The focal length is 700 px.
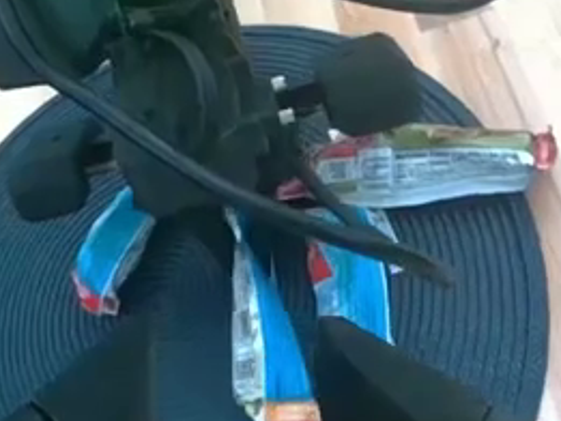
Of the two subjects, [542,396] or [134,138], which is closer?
[134,138]

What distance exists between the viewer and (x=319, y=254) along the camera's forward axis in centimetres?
35.3

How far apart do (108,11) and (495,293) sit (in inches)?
8.53

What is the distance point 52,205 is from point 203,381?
11.8cm

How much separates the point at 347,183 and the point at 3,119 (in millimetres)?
279

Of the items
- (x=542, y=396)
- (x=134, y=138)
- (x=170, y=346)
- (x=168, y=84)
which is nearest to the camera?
(x=134, y=138)

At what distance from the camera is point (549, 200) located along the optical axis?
0.356 meters

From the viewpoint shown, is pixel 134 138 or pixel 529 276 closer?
pixel 134 138

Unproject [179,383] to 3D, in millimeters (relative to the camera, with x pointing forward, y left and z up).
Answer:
(356, 53, -89)

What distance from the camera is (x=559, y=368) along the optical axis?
0.317m

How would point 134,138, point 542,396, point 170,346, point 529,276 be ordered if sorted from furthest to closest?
1. point 170,346
2. point 529,276
3. point 542,396
4. point 134,138

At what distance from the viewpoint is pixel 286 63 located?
44.0cm

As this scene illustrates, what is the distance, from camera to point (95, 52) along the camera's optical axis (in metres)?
0.229

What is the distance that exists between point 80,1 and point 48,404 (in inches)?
6.81

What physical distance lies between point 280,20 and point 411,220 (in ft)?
0.577

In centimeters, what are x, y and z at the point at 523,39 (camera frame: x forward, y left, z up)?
(40.5, -12.9, 9.3)

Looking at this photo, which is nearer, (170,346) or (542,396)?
(542,396)

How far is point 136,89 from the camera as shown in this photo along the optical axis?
0.262m

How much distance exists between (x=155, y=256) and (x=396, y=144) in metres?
0.147

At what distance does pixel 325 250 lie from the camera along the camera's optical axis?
1.146 ft

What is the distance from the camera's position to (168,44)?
0.842ft

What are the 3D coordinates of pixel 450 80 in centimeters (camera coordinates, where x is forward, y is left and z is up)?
(40.5, -9.1, 7.2)

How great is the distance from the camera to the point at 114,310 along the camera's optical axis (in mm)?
383
